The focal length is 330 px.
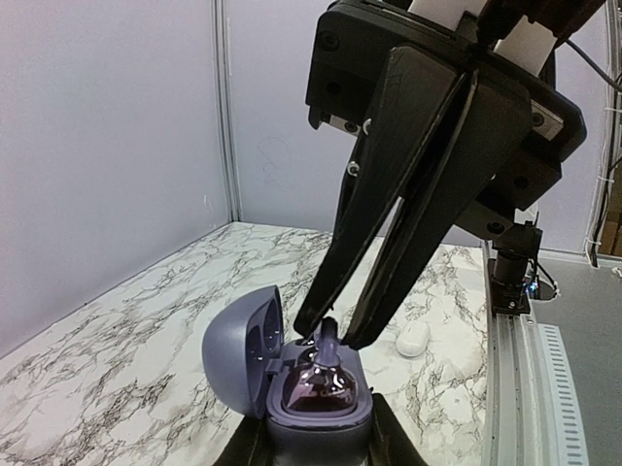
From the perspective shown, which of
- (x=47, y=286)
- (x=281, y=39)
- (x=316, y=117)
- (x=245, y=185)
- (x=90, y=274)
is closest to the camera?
(x=316, y=117)

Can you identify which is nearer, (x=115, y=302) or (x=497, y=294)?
(x=497, y=294)

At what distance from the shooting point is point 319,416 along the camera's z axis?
0.067 m

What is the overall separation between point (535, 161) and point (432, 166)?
0.055 metres

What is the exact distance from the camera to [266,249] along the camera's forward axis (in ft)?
2.507

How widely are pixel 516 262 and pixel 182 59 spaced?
2.962 feet

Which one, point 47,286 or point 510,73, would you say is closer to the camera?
point 510,73

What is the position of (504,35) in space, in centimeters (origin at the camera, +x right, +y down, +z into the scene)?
(5.6, -6.1, 7.4)

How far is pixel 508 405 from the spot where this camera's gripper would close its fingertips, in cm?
33.7

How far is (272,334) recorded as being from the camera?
0.090 m

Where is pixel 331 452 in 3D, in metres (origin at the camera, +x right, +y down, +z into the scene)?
(0.003, 0.049, 0.065)

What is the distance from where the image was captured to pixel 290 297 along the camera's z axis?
0.561 m

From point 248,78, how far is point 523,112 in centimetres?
92.5

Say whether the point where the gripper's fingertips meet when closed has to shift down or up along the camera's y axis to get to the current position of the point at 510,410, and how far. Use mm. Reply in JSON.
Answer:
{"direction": "down", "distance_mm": 143}

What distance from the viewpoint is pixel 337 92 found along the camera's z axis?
0.108 metres

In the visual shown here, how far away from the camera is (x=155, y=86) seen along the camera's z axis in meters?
0.679

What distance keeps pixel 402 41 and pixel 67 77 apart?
701 millimetres

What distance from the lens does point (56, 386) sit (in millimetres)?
336

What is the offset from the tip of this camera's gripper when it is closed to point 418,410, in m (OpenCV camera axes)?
(0.112, 0.137, 0.226)

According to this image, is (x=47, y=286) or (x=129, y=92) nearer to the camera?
(x=47, y=286)

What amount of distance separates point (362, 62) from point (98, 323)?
0.603 meters

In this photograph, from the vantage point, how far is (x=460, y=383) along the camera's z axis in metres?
0.345

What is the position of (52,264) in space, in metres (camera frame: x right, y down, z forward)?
(-0.522, 0.050, 0.503)

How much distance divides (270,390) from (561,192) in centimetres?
80.3

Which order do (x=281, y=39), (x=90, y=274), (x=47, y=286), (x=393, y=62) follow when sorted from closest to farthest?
(x=393, y=62)
(x=47, y=286)
(x=90, y=274)
(x=281, y=39)

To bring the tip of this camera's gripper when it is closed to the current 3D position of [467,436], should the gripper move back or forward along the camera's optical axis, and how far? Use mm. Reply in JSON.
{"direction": "forward", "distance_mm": 182}

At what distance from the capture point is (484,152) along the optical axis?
0.071 meters
